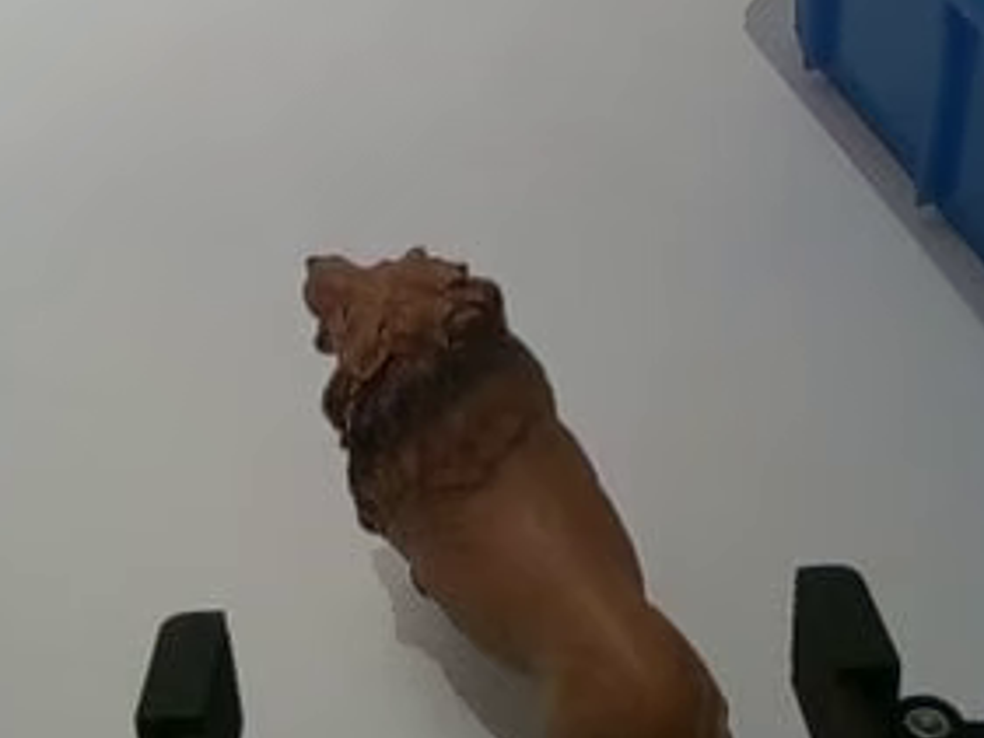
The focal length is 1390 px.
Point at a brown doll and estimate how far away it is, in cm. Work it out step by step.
Position in the image: (467, 470)
Endpoints: (459, 626), (625, 534)
Apparent span = sqrt((625 - 459)**2 + (626 - 534)**2) = 190 px
Actual span ~ 2.4 cm
Depth = focal length * actual span / apparent span = 1390 * 2.4 / 190 = 17.6 cm
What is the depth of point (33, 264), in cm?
28.4
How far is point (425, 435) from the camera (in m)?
0.17
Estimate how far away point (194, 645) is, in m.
0.17
